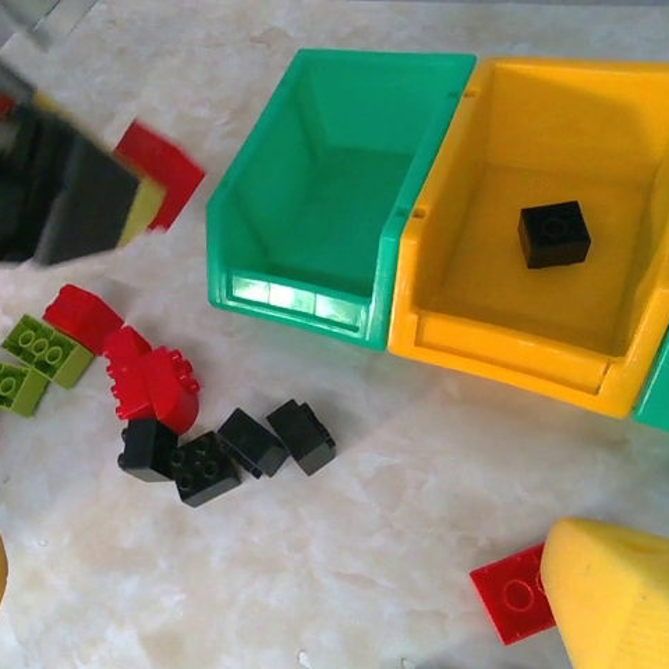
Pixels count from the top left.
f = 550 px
What vertical correction in the tool frame aligns the tool tip with the red lego at x=509, y=584? -> Should be 13.7 cm down.
Gripper needs to face the orange-yellow container at x=608, y=135. What's the shift across and up/down? -> Go 20.0 cm to the right and 4.2 cm up.
teleop check: sideways distance from claw to the red lego at x=509, y=584? -> Close to 10.8 cm to the right.
how much do we shift the wrist sideways to center the fingers on the green plastic bin at x=310, y=205 -> Looks like 2.9 cm to the right.
